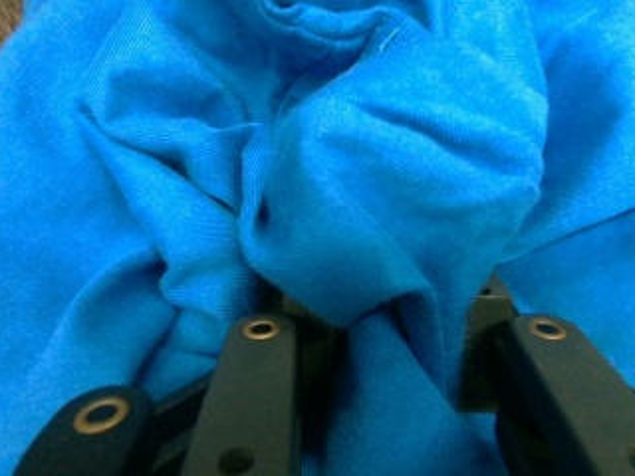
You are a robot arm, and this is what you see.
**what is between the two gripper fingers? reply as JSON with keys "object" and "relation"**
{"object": "blue fabric", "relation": "between the gripper fingers"}

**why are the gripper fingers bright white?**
They aren't, they're black.

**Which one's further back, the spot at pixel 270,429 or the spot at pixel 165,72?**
The spot at pixel 165,72

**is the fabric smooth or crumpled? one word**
Crumpled

